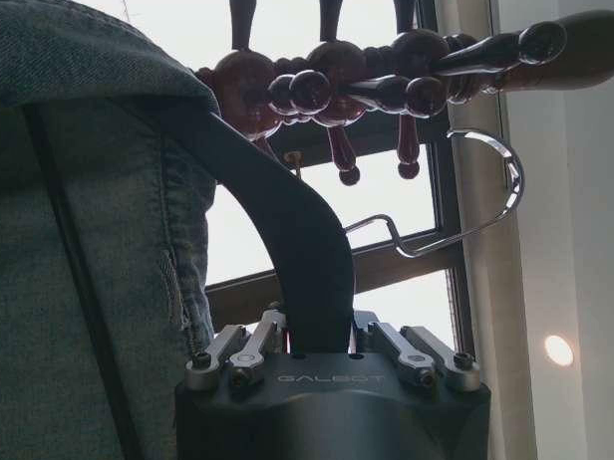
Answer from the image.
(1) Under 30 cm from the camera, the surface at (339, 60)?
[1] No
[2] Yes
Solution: 1
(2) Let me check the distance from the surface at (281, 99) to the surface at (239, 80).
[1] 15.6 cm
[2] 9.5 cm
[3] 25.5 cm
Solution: 2
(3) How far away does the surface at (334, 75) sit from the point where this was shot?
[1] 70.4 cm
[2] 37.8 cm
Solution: 2
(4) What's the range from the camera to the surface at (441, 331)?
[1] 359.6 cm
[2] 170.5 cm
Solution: 2
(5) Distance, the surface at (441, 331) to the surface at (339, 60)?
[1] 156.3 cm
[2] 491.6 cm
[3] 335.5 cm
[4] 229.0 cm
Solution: 1
